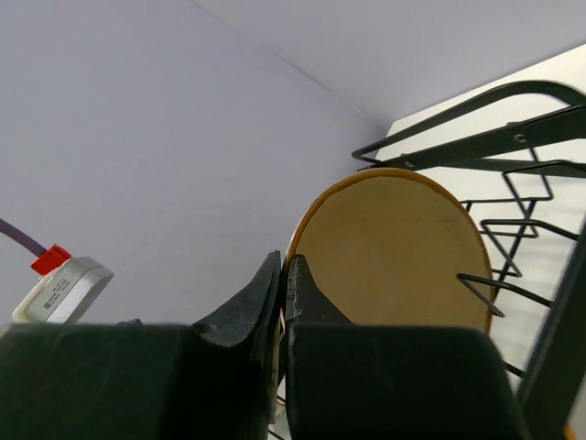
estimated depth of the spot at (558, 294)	108 millimeters.
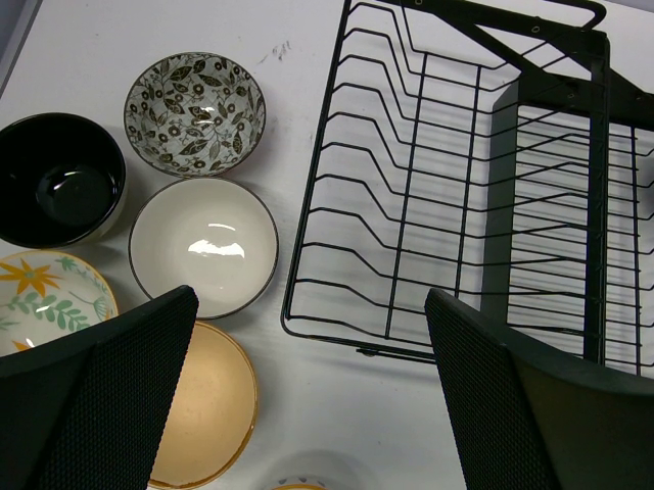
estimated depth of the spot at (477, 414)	100 millimeters.
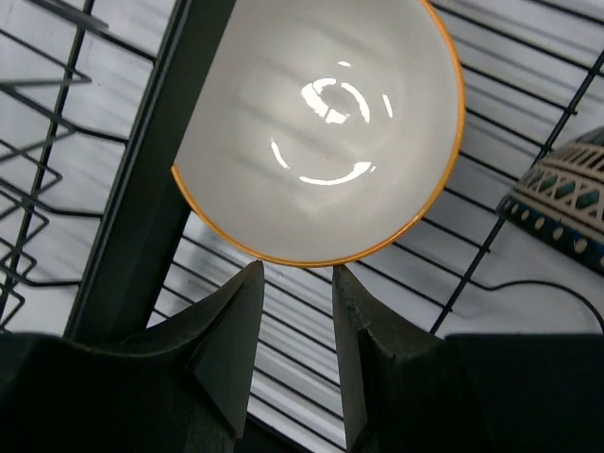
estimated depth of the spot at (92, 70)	239 millimeters.
